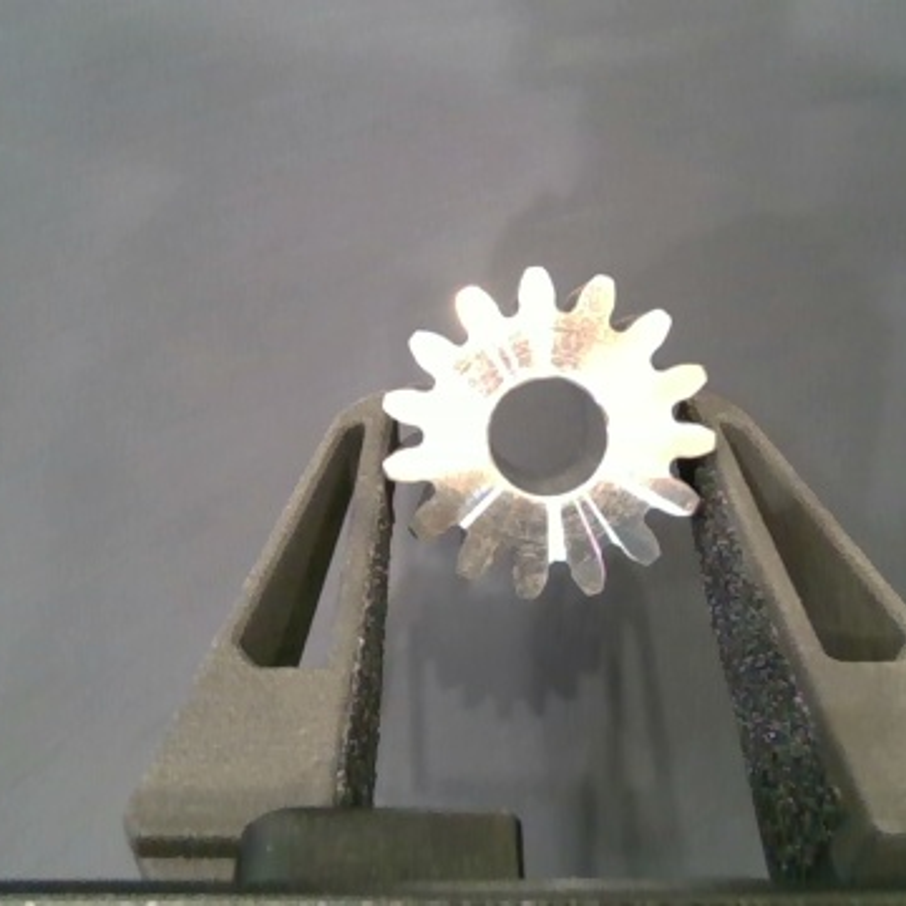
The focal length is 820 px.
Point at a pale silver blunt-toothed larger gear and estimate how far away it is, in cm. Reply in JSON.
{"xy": [539, 343], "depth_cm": 10.2}
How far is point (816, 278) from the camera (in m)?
0.179
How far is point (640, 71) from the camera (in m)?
0.182
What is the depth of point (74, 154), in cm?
19.3
